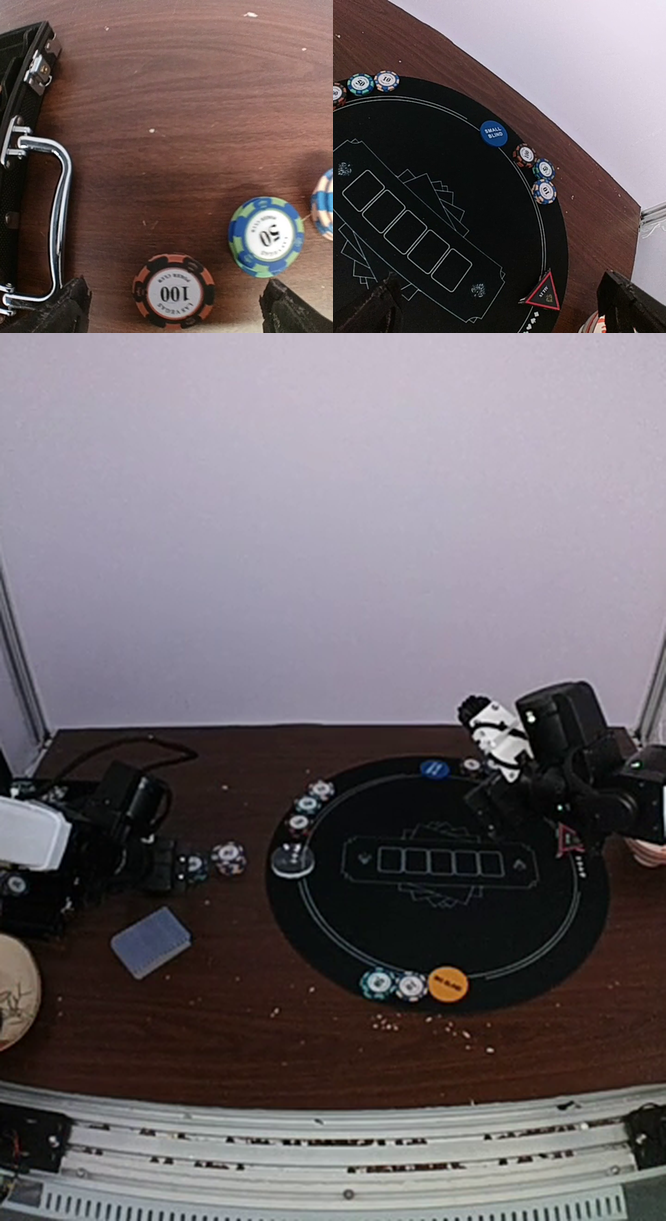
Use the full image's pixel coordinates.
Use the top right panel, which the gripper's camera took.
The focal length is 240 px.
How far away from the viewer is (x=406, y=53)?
368mm

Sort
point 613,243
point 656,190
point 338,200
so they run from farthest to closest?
point 656,190 > point 613,243 > point 338,200

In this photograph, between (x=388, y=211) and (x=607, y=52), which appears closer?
(x=388, y=211)

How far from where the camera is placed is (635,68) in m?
0.334

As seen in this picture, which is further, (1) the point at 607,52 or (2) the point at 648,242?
(2) the point at 648,242

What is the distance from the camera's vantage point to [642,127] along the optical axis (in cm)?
40.2

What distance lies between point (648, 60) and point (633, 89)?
6.2 cm

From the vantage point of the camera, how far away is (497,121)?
395 millimetres

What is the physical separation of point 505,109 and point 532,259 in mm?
259

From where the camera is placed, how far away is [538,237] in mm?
335

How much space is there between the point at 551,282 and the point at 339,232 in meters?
0.281

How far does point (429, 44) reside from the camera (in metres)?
0.406

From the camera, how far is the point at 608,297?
0.277ft

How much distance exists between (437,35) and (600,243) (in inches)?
20.66

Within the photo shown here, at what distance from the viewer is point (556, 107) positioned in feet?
1.508

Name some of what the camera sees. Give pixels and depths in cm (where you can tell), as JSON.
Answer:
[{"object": "black mat", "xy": [502, 229], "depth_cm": 31.3}, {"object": "blue disc", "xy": [492, 132], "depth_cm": 37.6}, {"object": "bowl", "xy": [594, 325]}, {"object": "red marker", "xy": [544, 295], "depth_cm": 28.6}]

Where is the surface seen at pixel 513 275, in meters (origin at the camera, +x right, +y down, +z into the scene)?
(0.019, 0.146, 0.291)

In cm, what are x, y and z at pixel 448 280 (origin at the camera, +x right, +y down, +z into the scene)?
(-6.0, 13.3, 25.1)
